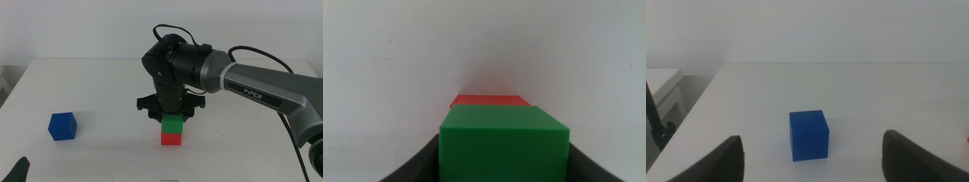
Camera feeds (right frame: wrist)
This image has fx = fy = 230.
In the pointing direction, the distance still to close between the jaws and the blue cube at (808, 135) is 166 mm.
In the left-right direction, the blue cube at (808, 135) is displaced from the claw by 2 mm to the left.
